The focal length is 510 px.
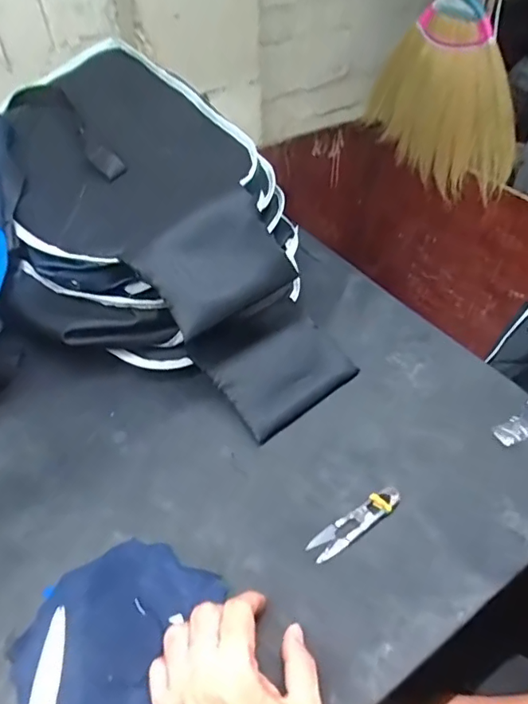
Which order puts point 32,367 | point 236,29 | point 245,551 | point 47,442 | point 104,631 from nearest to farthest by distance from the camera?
point 104,631 → point 245,551 → point 47,442 → point 32,367 → point 236,29

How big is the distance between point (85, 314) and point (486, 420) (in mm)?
455

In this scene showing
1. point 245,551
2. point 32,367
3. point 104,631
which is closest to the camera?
point 104,631

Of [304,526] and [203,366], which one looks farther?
[203,366]

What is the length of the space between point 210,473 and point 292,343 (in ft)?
0.594

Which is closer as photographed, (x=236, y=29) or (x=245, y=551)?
(x=245, y=551)

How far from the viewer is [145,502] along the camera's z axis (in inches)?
20.06

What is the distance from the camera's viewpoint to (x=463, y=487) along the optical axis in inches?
19.54

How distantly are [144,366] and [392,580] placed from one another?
0.347 m

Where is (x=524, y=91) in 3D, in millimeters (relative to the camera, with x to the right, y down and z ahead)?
(835, -832, 1675)

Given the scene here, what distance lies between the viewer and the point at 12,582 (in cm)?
45.2

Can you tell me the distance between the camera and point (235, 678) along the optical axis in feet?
1.130

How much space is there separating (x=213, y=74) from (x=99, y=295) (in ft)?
3.132

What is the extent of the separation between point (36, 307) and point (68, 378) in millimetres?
90

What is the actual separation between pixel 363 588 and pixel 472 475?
6.30 inches

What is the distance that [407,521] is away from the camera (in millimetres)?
476

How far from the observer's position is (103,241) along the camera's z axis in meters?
0.556

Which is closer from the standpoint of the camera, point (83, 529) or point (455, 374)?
point (83, 529)

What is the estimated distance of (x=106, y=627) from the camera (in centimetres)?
41.7

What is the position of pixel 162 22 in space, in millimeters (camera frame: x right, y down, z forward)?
(-231, -751, 1196)

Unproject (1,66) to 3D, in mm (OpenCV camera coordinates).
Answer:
(-543, -591, 1083)

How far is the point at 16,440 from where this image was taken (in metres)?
0.551

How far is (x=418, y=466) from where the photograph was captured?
51.6 cm
